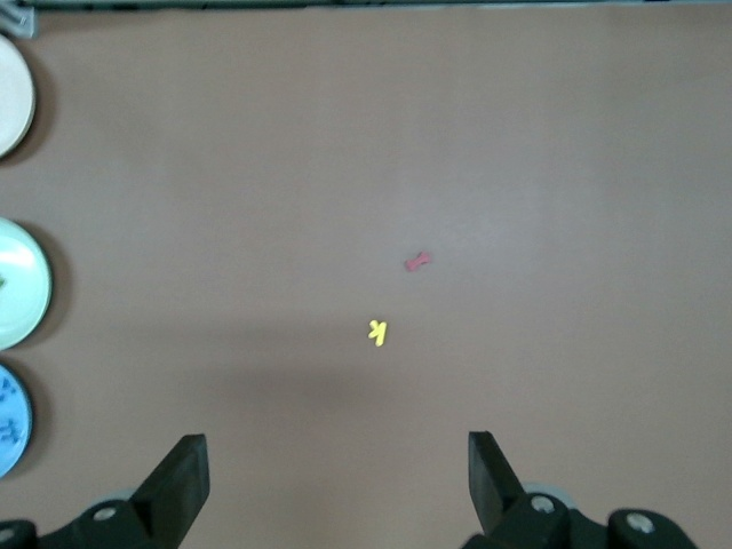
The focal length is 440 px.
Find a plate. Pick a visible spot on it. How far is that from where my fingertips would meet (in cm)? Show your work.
Where the fingertips would meet: at (339, 437), depth: about 16.4 cm
Plate: at (24, 265), depth: about 66.1 cm
Ahead = object depth - fingertip depth = 66.1 - 16.4 = 49.7 cm
Right of the fingertips: about -50.9 cm
Down from the fingertips: about -7.5 cm
Straight-line distance = sqrt(ahead^2 + right^2 + down^2) = sqrt(49.7^2 + (-50.9)^2 + (-7.5)^2) = 71.5 cm
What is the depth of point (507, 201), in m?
0.622
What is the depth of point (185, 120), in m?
0.652
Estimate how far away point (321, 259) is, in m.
0.643
